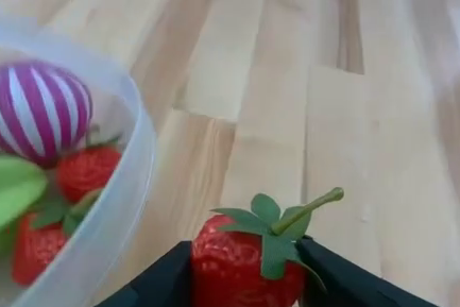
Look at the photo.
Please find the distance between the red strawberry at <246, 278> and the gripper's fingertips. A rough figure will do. roughly 2 centimetres
